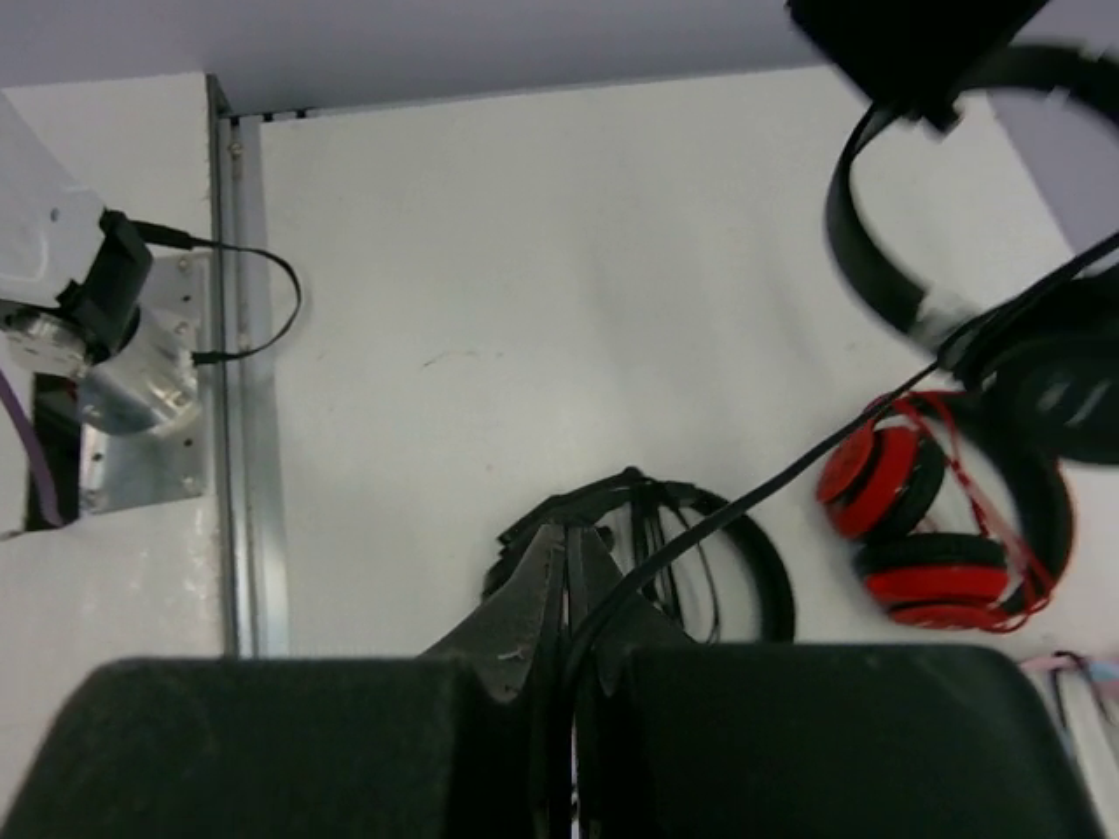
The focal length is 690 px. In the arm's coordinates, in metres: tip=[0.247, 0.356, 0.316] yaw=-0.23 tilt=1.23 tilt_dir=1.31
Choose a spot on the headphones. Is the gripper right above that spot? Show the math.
Headphones: pixel (938, 581)
Spot straight below the gripper: (528, 650)
Error right in the picture ≈ 0.244 m
Error up in the picture ≈ 0.032 m
Picture right, in the arm's axes = (cos(yaw), sin(yaw)) = (cos(-0.23), sin(-0.23)) = (0.974, -0.228)
Picture up, in the arm's axes = (-sin(yaw), cos(yaw)) = (0.228, 0.974)
Move = error right × picture right + error up × picture up = 0.244 × (0.974, -0.228) + 0.032 × (0.228, 0.974) = (0.245, -0.024) m
Target = tip + move = (0.247, 0.356) + (0.245, -0.024) = (0.492, 0.332) m
Length of the move = √(0.245² + (-0.024)²) = 0.246 m
Lined up (within 0.02 m)? 0.246 ≥ 0.02, so no
